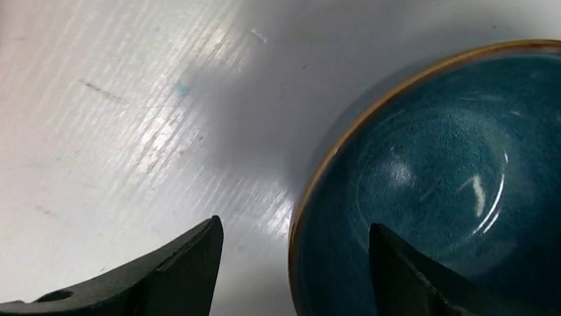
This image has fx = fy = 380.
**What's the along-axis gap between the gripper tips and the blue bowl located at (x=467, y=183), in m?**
0.035

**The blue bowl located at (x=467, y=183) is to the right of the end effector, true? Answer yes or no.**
yes

